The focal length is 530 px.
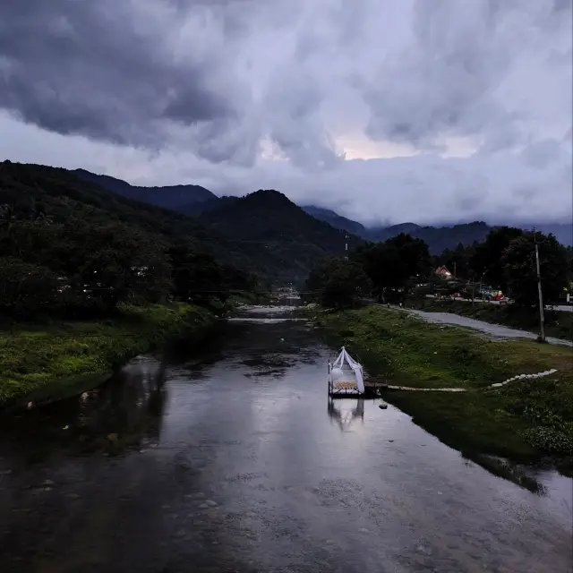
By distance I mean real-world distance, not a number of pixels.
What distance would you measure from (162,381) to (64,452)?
63.8ft

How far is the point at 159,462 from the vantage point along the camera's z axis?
2705cm

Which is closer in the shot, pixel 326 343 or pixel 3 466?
pixel 3 466

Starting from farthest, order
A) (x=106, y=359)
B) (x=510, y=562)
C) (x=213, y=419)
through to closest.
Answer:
1. (x=106, y=359)
2. (x=213, y=419)
3. (x=510, y=562)

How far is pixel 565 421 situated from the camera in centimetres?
3016

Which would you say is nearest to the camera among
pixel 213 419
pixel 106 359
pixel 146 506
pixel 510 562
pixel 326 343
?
pixel 510 562

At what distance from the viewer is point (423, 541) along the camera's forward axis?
63.9 ft

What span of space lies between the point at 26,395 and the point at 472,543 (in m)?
31.0

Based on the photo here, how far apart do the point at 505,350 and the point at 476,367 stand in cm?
355

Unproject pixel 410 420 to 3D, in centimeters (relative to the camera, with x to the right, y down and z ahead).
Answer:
(839, 906, 3553)

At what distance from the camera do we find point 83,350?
168 ft

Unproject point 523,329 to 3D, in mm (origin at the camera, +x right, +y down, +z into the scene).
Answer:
(32362, 5812, 71750)

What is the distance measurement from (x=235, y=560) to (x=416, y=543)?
6.65 meters

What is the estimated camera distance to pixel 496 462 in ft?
87.6

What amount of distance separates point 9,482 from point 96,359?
2713 cm

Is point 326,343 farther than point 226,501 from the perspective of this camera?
Yes

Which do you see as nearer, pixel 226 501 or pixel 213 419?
pixel 226 501

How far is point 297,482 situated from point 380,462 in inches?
213

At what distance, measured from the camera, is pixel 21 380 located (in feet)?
127

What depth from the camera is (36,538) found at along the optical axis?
63.0ft

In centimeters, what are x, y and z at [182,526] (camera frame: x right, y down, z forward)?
(-406, 935, 2042)

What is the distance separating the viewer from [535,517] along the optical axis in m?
21.1

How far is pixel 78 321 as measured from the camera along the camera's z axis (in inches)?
2601
